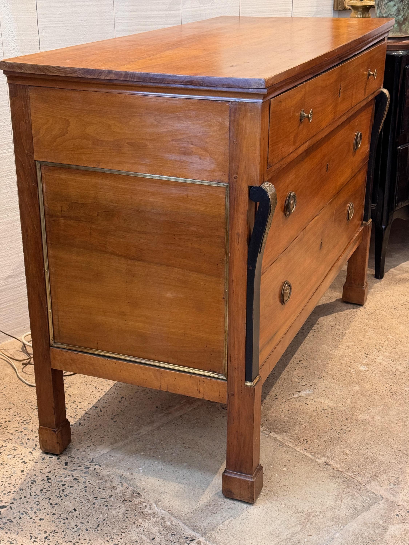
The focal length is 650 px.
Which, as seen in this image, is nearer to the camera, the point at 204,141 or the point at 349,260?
the point at 204,141

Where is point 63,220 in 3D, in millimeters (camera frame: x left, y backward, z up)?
(347, -1596, 127)

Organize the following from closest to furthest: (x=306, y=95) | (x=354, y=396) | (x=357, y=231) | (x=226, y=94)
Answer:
(x=226, y=94) < (x=306, y=95) < (x=354, y=396) < (x=357, y=231)

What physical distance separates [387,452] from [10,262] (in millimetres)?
1442

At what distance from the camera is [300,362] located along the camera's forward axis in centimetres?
230

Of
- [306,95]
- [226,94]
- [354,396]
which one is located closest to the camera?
[226,94]

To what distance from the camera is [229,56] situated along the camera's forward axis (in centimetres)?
160

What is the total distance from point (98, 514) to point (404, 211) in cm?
209

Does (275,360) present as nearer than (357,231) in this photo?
Yes

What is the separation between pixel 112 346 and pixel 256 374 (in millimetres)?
385

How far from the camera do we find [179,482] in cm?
171

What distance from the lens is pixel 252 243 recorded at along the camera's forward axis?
1.43m

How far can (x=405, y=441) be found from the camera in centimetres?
189

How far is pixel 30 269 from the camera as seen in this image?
5.46ft

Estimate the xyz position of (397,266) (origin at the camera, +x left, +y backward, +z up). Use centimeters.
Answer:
(-93, -311, 3)

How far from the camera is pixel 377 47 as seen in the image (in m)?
2.22

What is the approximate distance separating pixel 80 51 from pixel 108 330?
72 centimetres

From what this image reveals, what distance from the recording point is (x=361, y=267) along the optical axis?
2693mm

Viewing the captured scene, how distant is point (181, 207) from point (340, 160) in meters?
0.84

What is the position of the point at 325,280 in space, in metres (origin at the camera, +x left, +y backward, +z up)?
(-0.41, -2.17, -0.03)

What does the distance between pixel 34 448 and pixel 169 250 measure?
77cm

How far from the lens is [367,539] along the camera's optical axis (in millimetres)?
1524

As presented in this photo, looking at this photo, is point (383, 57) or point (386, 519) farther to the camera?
point (383, 57)
